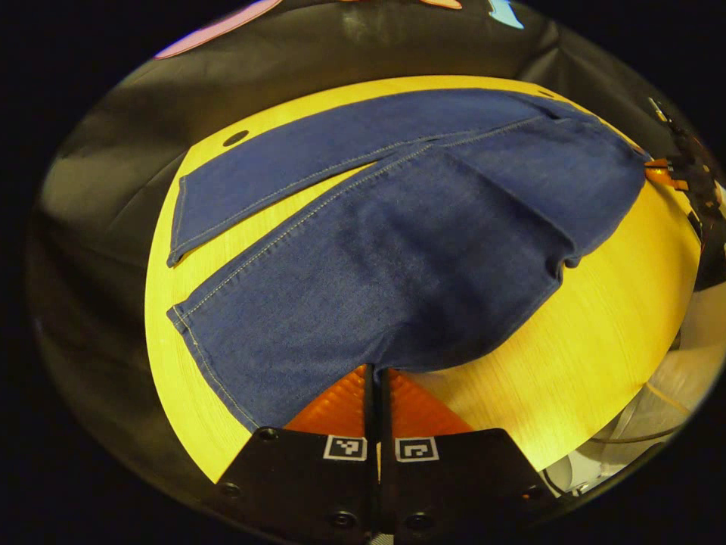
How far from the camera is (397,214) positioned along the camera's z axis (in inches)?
7.00

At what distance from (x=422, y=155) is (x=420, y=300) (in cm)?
16.0

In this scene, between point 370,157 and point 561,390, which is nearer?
point 561,390

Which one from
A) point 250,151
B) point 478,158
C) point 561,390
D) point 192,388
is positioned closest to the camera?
point 561,390

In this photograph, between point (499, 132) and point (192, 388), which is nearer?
point (192, 388)

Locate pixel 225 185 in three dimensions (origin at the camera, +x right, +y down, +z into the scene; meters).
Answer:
(-0.172, -0.122, 0.248)

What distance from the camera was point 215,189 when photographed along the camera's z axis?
25.0 cm

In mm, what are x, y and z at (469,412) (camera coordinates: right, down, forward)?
(61, 95, 111)

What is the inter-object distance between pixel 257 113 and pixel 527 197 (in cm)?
55.2

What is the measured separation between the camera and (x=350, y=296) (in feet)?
0.509

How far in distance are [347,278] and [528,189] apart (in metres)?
0.180

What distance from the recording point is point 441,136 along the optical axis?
218 millimetres

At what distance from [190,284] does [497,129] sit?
393 millimetres

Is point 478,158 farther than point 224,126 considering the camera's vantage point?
No

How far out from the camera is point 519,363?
0.386ft

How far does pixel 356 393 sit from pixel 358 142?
0.869 ft

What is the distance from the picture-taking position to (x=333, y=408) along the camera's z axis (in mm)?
87

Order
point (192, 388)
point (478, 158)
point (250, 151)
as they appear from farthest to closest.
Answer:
1. point (250, 151)
2. point (478, 158)
3. point (192, 388)

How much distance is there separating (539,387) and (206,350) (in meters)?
0.241

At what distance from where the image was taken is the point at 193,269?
0.199m

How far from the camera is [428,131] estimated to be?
229 millimetres

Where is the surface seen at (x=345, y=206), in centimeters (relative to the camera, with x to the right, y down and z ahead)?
(-1.5, -6.1, 18.9)

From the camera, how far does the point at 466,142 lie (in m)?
0.206
